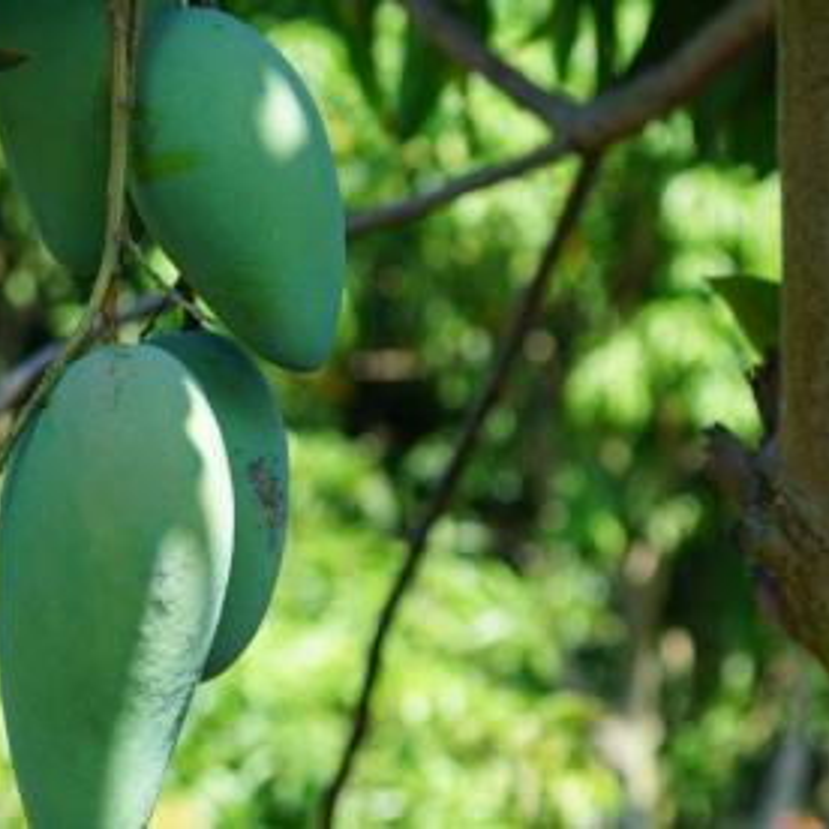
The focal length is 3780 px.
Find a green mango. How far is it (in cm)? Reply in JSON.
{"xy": [247, 482], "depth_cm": 112.9}
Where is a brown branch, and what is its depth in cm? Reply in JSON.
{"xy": [449, 193], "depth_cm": 171.5}
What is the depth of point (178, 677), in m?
1.074
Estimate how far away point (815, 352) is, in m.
1.273
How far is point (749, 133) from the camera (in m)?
1.850
